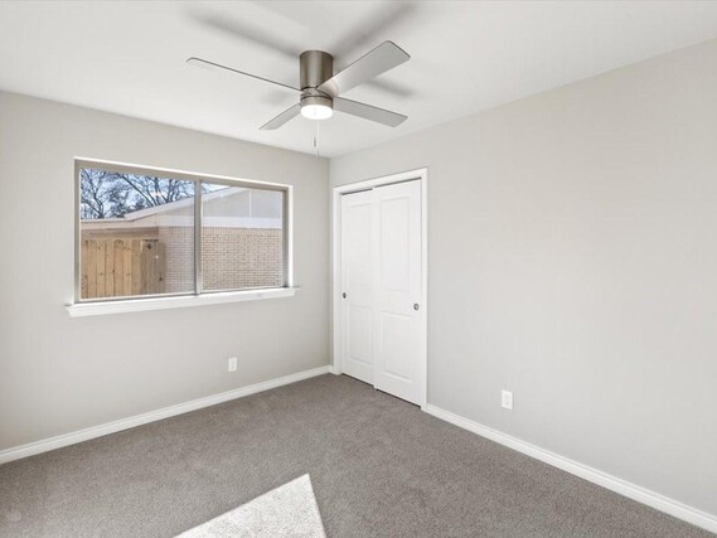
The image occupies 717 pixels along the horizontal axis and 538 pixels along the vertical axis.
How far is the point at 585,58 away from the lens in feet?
6.75

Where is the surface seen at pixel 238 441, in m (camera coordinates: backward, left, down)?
(-2.77, 0.86, 1.25)

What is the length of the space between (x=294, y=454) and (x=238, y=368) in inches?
48.7

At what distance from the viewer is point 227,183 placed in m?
3.58

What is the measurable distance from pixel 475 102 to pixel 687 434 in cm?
230

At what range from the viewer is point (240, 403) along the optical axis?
3.44 m

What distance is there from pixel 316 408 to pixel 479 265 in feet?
6.02

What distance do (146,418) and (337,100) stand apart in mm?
2803

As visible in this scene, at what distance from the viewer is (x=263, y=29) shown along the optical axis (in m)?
1.79

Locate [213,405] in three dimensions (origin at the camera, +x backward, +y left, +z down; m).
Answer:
(-3.41, 1.29, 1.21)

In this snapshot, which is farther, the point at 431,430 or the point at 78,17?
the point at 431,430

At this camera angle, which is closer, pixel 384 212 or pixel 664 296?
pixel 664 296

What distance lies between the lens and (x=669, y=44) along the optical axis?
1910 mm

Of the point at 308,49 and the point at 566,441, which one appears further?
the point at 566,441

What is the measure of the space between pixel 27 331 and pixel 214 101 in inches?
78.1

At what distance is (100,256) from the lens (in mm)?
2918

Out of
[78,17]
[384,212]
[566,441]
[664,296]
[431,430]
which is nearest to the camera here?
[78,17]

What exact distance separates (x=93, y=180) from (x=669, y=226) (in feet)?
12.3

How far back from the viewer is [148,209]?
3.16 m

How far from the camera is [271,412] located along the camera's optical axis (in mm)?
3255

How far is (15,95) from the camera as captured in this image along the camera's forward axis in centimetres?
248

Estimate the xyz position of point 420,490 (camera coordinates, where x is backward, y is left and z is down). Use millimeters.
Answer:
(-2213, -357, 1282)

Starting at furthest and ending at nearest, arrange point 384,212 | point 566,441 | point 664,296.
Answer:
point 384,212
point 566,441
point 664,296
